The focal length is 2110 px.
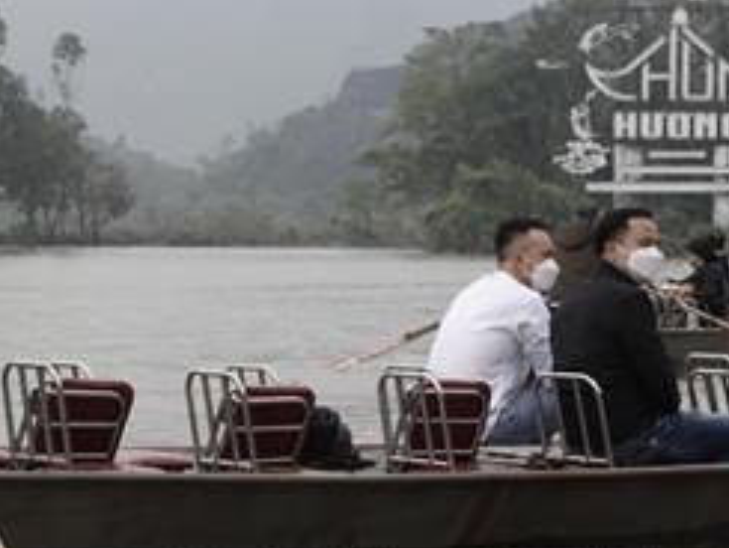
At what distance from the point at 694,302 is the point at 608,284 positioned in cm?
958

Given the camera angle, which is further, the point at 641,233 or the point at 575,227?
the point at 575,227

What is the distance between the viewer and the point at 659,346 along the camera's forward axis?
10.2 metres

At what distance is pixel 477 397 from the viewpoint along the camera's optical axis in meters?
10.1

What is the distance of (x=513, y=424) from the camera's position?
1077 centimetres

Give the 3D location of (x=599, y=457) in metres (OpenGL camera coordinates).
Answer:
(1.17, -0.91, -10.52)

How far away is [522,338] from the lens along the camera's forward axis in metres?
10.6

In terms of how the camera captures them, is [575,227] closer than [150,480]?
No

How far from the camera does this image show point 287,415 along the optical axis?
9962mm

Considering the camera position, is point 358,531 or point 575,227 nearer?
point 358,531

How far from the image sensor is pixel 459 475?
9.79 metres

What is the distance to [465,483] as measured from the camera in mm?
9831

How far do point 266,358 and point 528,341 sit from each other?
1771 cm

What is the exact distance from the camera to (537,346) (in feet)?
34.7

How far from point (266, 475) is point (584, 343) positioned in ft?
6.01

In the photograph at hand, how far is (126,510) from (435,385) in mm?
1599

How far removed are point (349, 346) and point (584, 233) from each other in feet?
60.8

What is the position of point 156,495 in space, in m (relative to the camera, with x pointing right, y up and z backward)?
(-0.92, -0.97, -9.30)

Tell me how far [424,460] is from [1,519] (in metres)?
2.21

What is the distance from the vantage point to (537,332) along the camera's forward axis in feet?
34.6

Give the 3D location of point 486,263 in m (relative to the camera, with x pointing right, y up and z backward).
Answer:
(4.44, 0.38, -76.71)
